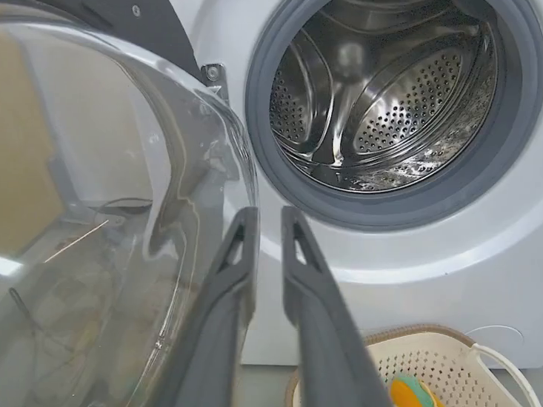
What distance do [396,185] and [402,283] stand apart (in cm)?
14.3

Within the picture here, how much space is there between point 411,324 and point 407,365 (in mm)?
69

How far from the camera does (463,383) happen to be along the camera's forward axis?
1.753 ft

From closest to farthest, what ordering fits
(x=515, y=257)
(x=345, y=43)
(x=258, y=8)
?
(x=258, y=8), (x=515, y=257), (x=345, y=43)

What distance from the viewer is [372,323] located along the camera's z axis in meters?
0.567

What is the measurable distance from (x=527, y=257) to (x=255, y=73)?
435mm

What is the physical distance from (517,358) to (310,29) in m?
0.704

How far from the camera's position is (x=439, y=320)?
55.3 centimetres

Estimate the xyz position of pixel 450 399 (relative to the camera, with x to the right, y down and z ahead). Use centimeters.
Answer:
(27.7, 30.6, 55.4)

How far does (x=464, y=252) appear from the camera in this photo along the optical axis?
19.80 inches

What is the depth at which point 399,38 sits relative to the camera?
69.7cm

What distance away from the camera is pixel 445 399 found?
56.0cm

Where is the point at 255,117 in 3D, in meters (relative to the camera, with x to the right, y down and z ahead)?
(-0.019, -0.103, 0.434)

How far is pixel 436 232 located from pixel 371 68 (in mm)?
411

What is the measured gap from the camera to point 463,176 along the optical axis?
1.531 feet

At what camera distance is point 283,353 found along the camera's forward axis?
632mm

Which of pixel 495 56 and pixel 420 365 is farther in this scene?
pixel 420 365

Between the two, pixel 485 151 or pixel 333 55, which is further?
pixel 333 55

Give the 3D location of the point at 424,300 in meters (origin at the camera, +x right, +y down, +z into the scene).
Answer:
(0.227, 0.145, 0.535)

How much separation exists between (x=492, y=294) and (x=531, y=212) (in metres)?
0.137

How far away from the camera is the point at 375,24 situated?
2.277 ft

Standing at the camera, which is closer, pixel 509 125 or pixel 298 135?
pixel 509 125

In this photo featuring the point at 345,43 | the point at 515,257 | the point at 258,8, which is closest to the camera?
the point at 258,8
